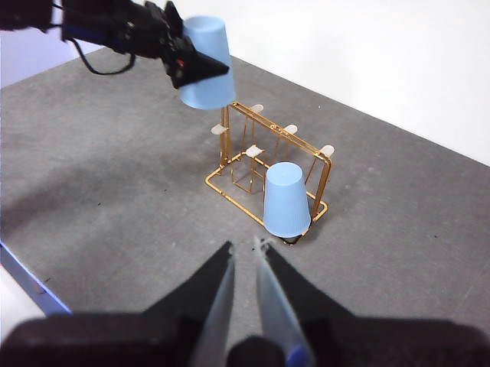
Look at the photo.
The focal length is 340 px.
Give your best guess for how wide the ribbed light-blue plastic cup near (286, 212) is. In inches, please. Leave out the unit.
2.6
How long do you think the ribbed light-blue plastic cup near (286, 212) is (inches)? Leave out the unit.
5.0
